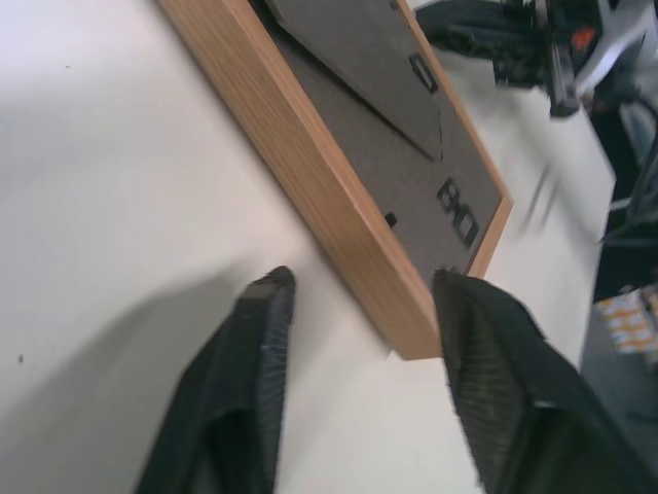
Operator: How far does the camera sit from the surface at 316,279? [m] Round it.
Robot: Around 0.14 m.
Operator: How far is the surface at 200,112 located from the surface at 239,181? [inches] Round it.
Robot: Around 1 in.
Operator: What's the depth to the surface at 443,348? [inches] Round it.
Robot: Around 4 in.
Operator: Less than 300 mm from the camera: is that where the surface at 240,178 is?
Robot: Yes.
